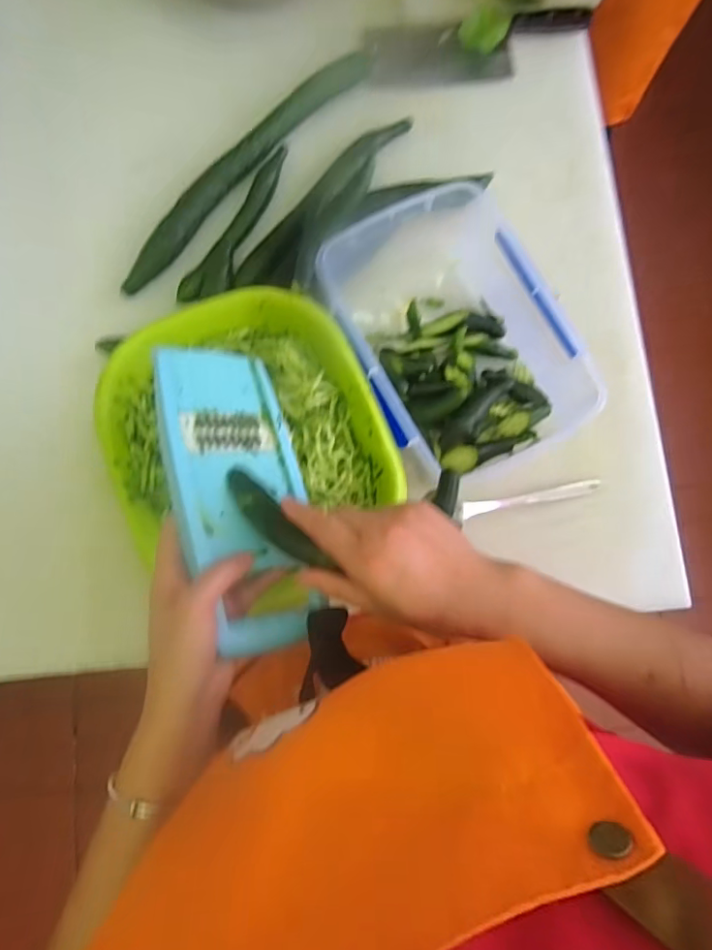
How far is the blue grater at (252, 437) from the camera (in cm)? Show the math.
Endpoints: (199, 349), (273, 650)
Actual span ≈ 25.6 cm
Span in pixels = √((273 − 199)² + (650 − 349)²) = 310 px
Focal length ≈ 560 px
Depth = focal length × actual span ÷ span in pixels = 560 × 25.6 ÷ 310 = 46.2 cm
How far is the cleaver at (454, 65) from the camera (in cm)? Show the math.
Endpoints: (363, 47), (589, 23)
Actual span ≈ 30.8 cm
Span in pixels = √((589 − 363)² + (47 − 23)²) = 227 px
Depth = focal length × actual span ÷ span in pixels = 560 × 30.8 ÷ 227 = 76.0 cm
